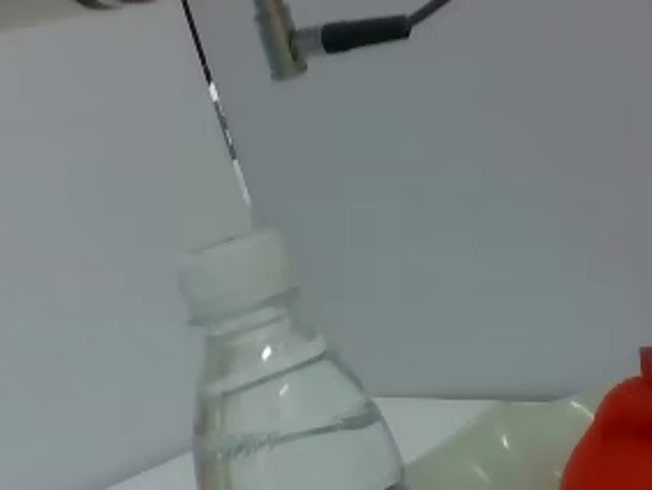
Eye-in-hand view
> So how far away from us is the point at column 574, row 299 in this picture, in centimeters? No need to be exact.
78 cm
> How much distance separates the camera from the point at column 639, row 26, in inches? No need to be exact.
27 in
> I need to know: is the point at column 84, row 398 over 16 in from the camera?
yes
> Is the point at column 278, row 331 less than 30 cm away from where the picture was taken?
no
